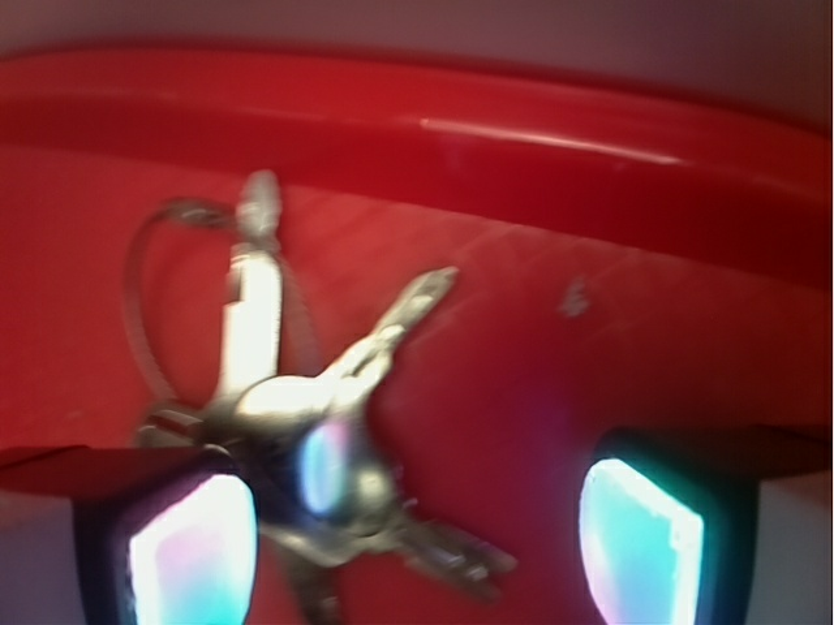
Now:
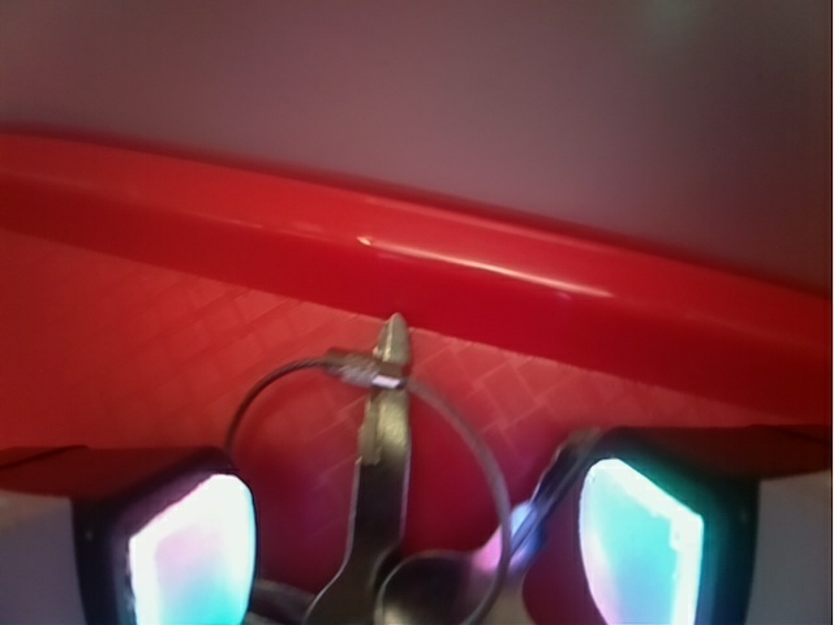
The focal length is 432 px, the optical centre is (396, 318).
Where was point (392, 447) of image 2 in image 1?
moved
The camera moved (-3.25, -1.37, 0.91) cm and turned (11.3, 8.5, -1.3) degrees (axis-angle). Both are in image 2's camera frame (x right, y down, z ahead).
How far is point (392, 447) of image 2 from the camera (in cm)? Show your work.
Same point in image 1: it moved, so can't triangulate
Estimated depth ≈ 8.0 cm
